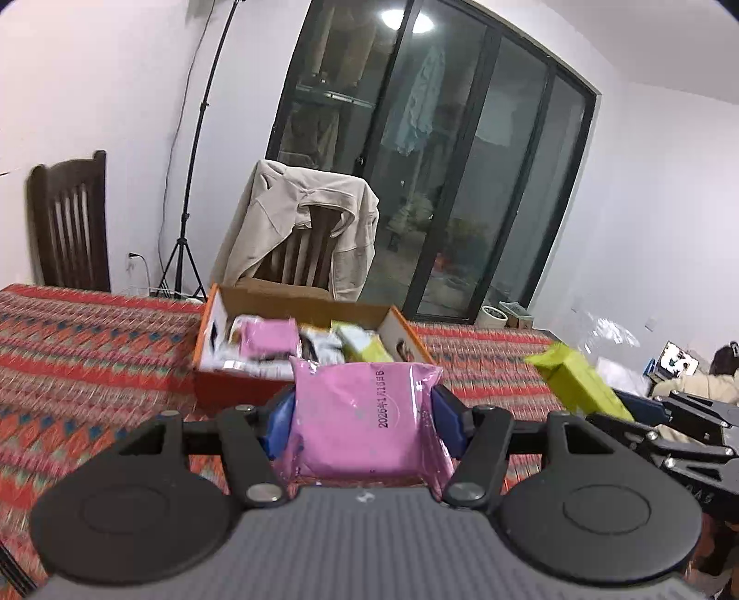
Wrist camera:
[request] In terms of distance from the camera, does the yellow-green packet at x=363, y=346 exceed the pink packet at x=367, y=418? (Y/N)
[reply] Y
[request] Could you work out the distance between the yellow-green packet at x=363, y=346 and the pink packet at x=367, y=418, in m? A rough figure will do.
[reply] Around 0.4 m
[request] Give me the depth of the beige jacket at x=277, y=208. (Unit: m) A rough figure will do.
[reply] Around 1.2 m
